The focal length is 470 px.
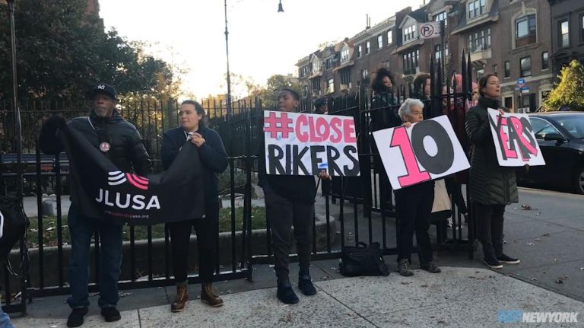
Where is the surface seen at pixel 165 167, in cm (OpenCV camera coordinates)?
(-112, 3, 418)

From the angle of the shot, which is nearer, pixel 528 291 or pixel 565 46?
pixel 528 291

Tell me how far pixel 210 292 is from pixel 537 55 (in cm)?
3896

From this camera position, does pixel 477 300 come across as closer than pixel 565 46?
Yes

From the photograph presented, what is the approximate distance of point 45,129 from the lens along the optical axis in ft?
12.5

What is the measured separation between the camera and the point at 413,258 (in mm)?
5469

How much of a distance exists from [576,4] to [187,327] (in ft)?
124

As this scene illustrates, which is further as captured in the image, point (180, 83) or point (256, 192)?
point (180, 83)

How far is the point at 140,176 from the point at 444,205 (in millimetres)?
3201

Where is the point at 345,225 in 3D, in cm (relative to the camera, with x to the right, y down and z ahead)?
(82, 94, 722)

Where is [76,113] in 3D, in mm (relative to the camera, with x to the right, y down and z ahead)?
(-4911, -1143, 10758)

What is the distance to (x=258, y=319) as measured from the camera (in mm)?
3809

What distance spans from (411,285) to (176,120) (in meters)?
7.58

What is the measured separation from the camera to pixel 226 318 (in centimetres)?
385

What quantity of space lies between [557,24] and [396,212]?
36251 millimetres

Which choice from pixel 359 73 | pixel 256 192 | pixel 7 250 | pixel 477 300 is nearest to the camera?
pixel 7 250

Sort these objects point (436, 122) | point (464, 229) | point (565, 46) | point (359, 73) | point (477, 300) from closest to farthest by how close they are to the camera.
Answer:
point (477, 300)
point (436, 122)
point (464, 229)
point (565, 46)
point (359, 73)

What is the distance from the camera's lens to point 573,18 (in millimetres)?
33281

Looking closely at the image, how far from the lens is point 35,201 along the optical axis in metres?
10.5

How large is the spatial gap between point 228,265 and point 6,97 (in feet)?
34.4

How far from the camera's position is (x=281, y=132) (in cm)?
450

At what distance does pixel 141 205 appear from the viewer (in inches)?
154

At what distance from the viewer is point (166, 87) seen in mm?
31500
